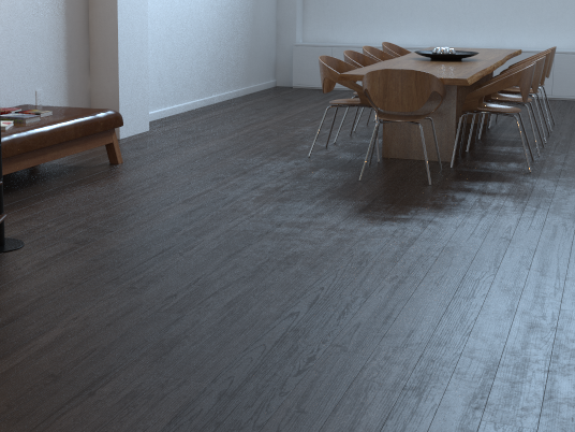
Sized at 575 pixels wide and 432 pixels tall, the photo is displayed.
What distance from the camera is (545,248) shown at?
17.3ft

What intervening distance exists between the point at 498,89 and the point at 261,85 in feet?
20.1

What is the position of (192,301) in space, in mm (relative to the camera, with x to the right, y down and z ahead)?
(-429, 382, 4317)

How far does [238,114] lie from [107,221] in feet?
16.5

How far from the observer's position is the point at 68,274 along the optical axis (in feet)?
15.3

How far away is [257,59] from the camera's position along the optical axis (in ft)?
42.2

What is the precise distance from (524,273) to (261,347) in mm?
1664

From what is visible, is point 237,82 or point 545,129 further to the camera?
point 237,82

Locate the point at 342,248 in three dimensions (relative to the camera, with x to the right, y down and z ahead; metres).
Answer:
(0.30, 0.18, 5.22)

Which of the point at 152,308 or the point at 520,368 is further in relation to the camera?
the point at 152,308

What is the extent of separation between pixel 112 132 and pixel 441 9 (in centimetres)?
685

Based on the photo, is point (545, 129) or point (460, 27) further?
point (460, 27)

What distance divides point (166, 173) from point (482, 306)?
11.4 feet

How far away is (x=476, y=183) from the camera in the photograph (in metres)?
7.00

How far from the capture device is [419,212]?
6.08 metres

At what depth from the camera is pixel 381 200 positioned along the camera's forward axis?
640 centimetres

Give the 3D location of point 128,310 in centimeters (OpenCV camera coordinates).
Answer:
(-70, 41, 419)

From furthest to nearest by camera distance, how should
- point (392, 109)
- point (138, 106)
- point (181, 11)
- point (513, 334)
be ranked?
point (181, 11), point (138, 106), point (392, 109), point (513, 334)

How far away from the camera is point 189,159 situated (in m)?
7.80

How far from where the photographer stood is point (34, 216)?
582cm

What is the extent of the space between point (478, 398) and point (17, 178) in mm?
4524

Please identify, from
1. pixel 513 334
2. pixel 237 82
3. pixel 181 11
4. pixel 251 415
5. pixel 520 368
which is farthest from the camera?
pixel 237 82

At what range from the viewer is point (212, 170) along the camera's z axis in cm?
736
